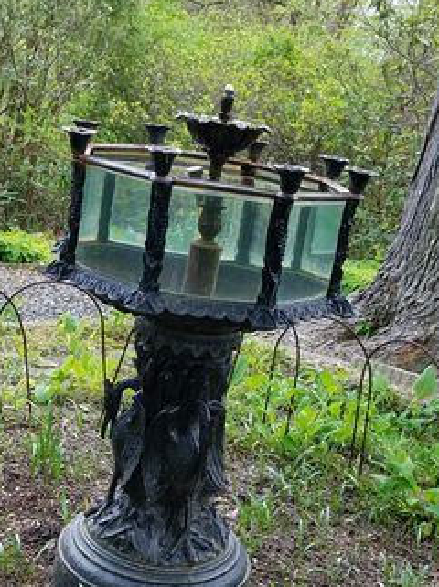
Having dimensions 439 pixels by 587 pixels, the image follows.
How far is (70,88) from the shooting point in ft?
30.7

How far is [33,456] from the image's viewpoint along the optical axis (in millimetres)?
3175

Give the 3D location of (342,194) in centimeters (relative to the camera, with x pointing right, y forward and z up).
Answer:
(32, 232, 25)

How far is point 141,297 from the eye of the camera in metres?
2.08

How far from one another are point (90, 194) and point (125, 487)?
840 mm

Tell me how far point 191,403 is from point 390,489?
1.15 metres

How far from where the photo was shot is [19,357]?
4300 mm

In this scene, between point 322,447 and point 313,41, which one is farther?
point 313,41

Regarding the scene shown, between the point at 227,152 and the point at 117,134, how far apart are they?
884 cm

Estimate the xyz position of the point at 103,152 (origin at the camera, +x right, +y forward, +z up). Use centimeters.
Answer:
(-34, 260, 40)

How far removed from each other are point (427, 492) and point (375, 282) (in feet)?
6.97

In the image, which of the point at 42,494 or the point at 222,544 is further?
the point at 42,494

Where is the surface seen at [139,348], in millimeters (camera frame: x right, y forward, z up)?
(-221, 2439, -154)

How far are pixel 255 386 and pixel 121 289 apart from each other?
1838mm

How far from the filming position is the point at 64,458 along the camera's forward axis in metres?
3.35

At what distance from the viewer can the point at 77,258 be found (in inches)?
93.1

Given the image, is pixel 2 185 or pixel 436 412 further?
pixel 2 185

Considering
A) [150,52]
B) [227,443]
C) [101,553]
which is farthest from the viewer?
[150,52]

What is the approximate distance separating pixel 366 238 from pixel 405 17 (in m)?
2.27

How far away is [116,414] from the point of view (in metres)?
2.57

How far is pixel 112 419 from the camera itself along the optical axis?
100 inches

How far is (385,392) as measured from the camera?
4.10m

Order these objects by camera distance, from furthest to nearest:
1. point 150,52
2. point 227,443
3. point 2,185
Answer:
1. point 150,52
2. point 2,185
3. point 227,443
